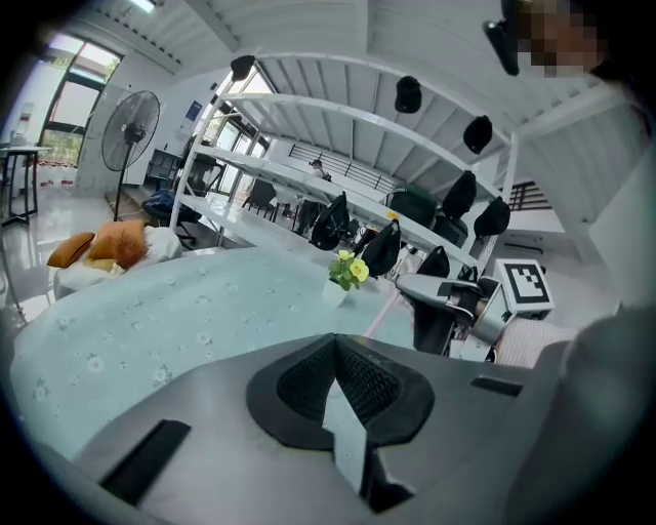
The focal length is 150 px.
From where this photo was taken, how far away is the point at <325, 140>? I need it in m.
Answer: 1.042
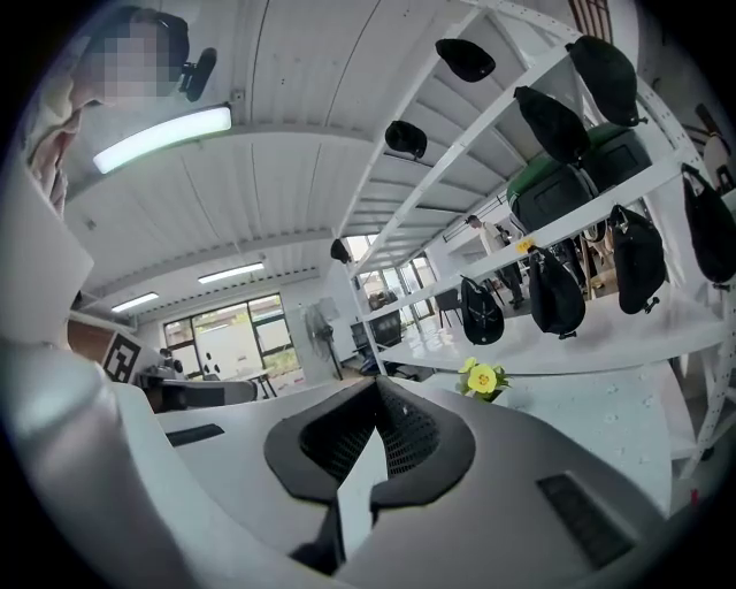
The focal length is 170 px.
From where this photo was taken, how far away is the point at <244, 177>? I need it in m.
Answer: 1.487
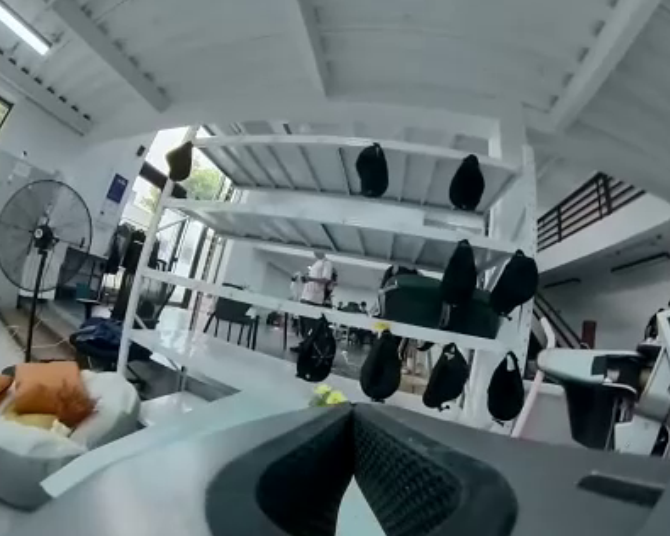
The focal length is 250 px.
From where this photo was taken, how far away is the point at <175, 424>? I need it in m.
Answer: 0.518
